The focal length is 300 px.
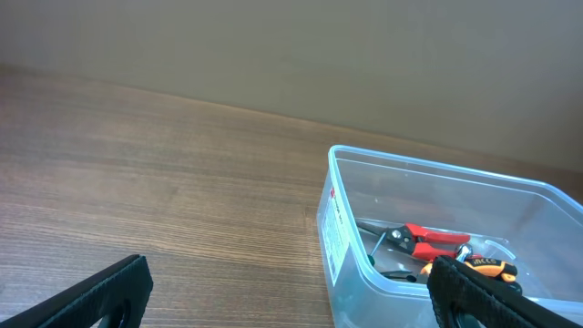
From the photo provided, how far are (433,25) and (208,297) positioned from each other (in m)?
0.574

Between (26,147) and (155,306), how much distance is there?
287 millimetres

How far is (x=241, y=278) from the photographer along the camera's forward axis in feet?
0.917

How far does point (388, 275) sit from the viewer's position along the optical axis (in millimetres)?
308

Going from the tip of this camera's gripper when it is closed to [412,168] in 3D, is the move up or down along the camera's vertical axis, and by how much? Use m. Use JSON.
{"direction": "up", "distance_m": 0.030}

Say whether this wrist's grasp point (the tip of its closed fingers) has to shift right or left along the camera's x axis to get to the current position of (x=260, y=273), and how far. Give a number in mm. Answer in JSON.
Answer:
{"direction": "left", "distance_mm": 30}

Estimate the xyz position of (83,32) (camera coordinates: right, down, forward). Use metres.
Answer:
(-0.377, -0.239, 0.527)

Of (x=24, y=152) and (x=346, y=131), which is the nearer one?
(x=24, y=152)

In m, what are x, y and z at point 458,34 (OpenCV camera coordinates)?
(0.312, -0.245, 0.549)

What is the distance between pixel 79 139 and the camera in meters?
0.400

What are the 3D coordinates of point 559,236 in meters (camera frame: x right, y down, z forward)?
(0.330, 0.088, 0.361)

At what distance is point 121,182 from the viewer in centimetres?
35.0

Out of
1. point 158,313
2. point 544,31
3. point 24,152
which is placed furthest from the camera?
point 544,31

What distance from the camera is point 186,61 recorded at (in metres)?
0.562

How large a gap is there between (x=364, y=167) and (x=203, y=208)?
19.5cm

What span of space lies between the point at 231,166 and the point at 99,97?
11.47 inches

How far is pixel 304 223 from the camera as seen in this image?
36.2cm

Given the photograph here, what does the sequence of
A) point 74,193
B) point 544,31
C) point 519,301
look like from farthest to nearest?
1. point 544,31
2. point 74,193
3. point 519,301

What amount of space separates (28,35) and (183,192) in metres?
0.466

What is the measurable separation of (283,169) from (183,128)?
0.595 feet

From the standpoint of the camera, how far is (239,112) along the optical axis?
587mm

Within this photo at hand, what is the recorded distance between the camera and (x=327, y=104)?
62.0 cm

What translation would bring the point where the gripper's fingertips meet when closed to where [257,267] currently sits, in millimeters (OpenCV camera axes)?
(-34, 68, 198)

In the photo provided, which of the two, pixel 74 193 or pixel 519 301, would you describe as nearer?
pixel 519 301

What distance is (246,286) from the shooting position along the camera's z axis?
0.896 ft

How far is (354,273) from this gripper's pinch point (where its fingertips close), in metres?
0.136

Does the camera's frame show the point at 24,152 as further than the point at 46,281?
Yes
